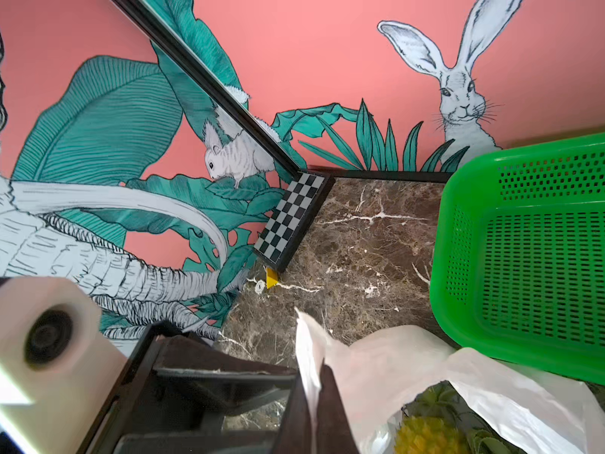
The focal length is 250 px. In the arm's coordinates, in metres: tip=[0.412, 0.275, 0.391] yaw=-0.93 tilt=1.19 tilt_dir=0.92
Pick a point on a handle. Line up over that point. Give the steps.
Handle: pixel (306, 353)
Spot straight below the gripper: (465, 421)
Gap right in the picture ≈ 0.002 m
Gap up in the picture ≈ 0.006 m
Picture right, in the arm's axes = (cos(yaw), sin(yaw)) = (cos(-0.93), sin(-0.93)) = (0.598, -0.802)
Picture up, in the arm's axes = (-sin(yaw), cos(yaw)) = (0.802, 0.598)
Move = gap right · picture right + gap up · picture up = 0.002 · (0.598, -0.802) + 0.006 · (0.802, 0.598) = (0.006, 0.002) m
New position = tip + move = (0.412, 0.275) + (0.006, 0.002) = (0.418, 0.277) m
Distance to move = √(0.006² + 0.002²) = 0.006 m
Lined up to begin with (within 0.02 m)? 0.006 < 0.02, so yes
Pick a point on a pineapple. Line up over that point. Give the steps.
Pineapple: pixel (430, 434)
Spot straight below the gripper: (465, 421)
Gap right in the picture ≈ -0.033 m
Gap up in the picture ≈ -0.013 m
Picture right, in the arm's axes = (cos(yaw), sin(yaw)) = (cos(-0.93), sin(-0.93)) = (0.598, -0.802)
Picture up, in the arm's axes = (-sin(yaw), cos(yaw)) = (0.802, 0.598)
Move = gap right · picture right + gap up · picture up = -0.033 · (0.598, -0.802) + (-0.013) · (0.802, 0.598) = (-0.030, 0.019) m
New position = tip + move = (0.412, 0.275) + (-0.030, 0.019) = (0.382, 0.294) m
Distance to move = √((-0.030)² + 0.019²) = 0.036 m
Lined up to begin with (within 0.02 m)? 0.036 ≥ 0.02, so no
